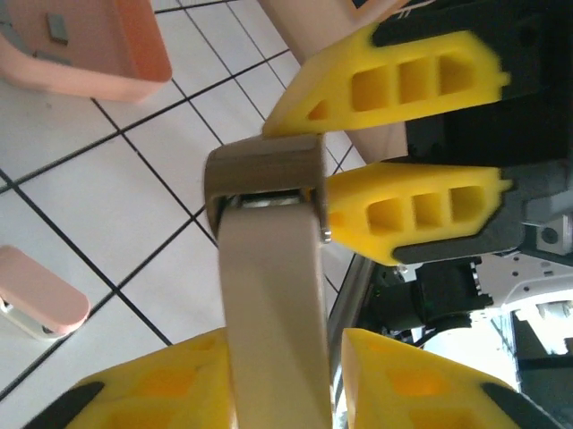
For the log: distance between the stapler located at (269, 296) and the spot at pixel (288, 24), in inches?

26.6 in.

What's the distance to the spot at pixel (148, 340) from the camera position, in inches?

10.6 in.

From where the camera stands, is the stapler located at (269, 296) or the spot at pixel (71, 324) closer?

The stapler located at (269, 296).

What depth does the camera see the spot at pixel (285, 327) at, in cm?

7.3 cm.

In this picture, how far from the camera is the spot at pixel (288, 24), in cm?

64.0 cm.

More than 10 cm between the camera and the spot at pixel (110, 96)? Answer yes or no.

Yes.

